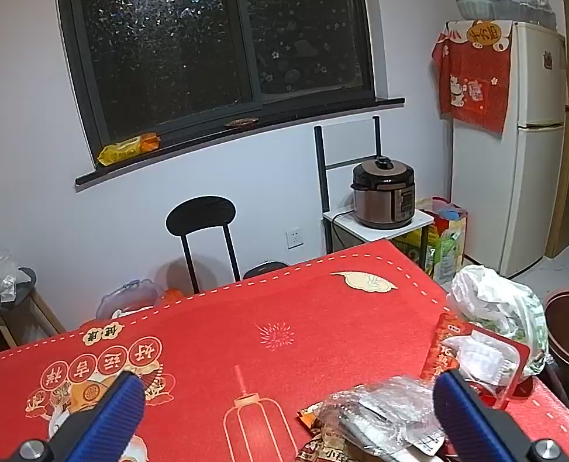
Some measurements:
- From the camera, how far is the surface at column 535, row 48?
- Its depth is about 117.2 cm.
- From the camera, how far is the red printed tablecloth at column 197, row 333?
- Its depth is about 66.7 cm.
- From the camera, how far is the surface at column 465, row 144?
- Its depth is about 171.6 cm.
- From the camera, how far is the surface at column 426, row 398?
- Its depth is about 37.8 cm.
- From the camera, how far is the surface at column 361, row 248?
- Its depth is about 85.0 cm.
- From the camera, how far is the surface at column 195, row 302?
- Its depth is about 75.5 cm.
